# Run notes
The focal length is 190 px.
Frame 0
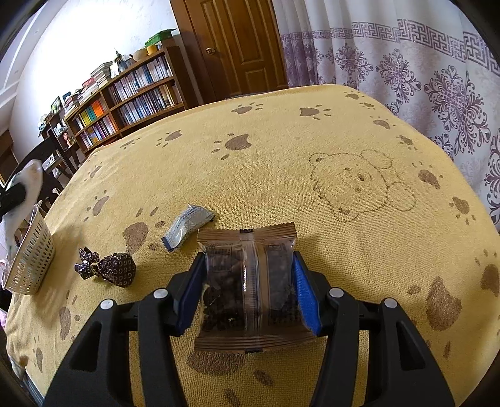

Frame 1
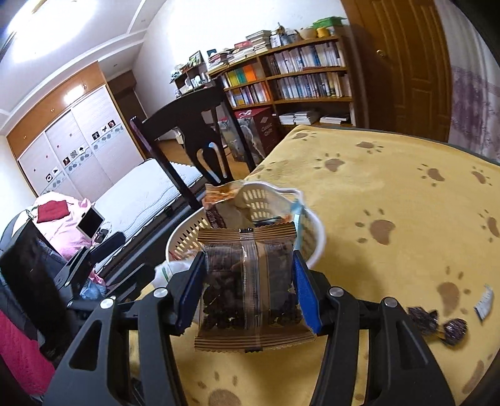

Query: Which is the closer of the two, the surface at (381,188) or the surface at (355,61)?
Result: The surface at (381,188)
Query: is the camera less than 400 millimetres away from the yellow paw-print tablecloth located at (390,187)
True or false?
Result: True
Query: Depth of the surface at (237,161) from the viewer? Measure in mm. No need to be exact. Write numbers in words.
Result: Two thousand two hundred eighty-seven millimetres
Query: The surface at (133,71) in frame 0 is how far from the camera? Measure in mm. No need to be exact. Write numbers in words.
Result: One thousand one hundred thirty-nine millimetres
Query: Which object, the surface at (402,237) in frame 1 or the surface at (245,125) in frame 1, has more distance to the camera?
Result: The surface at (245,125) in frame 1
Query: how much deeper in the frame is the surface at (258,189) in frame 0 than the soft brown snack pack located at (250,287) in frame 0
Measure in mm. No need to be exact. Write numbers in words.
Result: Eighty-nine millimetres
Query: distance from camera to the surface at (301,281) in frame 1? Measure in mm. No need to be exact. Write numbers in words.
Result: Eighty-eight millimetres
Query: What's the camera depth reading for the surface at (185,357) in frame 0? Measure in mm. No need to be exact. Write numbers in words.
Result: Ninety-five millimetres
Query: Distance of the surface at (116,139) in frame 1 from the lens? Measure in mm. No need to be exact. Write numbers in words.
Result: Two thousand nine hundred sixty-two millimetres
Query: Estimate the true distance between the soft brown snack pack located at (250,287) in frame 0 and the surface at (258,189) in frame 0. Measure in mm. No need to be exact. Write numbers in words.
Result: One hundred eight millimetres
